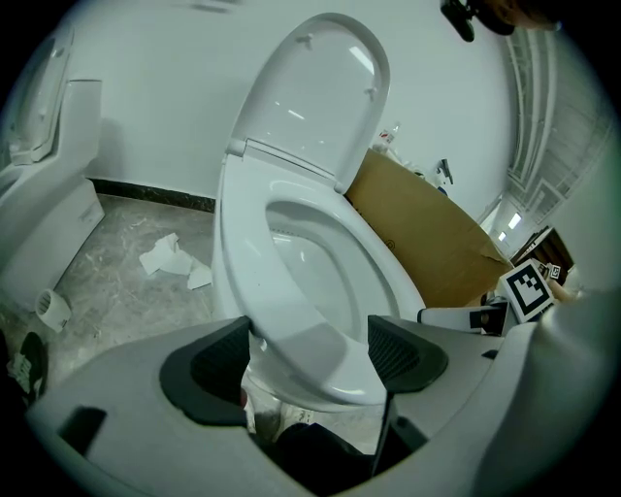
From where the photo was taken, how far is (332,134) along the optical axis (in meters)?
0.383

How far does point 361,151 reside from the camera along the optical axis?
0.418 meters

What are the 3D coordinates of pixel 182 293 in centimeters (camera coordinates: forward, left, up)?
(41.8, 45.4, -16.9)

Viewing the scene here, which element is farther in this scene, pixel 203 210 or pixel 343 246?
pixel 203 210

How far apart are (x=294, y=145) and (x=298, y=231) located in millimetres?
253

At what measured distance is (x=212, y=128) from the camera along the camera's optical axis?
0.446 m

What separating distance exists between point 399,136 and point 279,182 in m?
0.844

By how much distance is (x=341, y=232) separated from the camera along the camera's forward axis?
0.375m

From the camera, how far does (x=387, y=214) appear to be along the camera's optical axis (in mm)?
376

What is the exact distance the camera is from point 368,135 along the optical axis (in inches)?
15.39

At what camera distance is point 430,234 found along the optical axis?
0.918 feet

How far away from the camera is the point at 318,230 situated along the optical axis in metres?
0.416

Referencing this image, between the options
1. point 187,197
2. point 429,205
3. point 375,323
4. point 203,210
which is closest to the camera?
point 375,323

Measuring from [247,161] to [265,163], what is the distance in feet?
0.170

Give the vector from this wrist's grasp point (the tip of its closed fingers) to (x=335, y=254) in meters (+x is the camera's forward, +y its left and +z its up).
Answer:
(0.298, -0.064, 0.031)

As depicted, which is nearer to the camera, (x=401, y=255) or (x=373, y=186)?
(x=401, y=255)

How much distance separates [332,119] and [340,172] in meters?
0.170

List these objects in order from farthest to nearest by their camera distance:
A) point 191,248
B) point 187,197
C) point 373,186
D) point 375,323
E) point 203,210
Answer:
point 203,210, point 187,197, point 191,248, point 373,186, point 375,323

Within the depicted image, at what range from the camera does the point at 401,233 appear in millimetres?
339

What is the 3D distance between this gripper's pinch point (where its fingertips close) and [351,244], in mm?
276

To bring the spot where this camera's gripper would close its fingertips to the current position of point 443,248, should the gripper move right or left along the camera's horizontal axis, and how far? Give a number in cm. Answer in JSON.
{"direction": "right", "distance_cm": 28.4}

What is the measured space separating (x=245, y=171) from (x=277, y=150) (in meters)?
0.224

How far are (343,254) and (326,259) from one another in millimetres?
62

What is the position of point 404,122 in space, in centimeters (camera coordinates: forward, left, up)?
(59.0, -53.1, 69.7)

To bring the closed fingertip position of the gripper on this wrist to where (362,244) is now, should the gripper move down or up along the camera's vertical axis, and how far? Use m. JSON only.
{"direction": "up", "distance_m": 0.060}

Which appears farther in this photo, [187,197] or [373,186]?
[187,197]

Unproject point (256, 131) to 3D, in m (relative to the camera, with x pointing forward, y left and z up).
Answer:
(0.304, 0.133, 0.292)
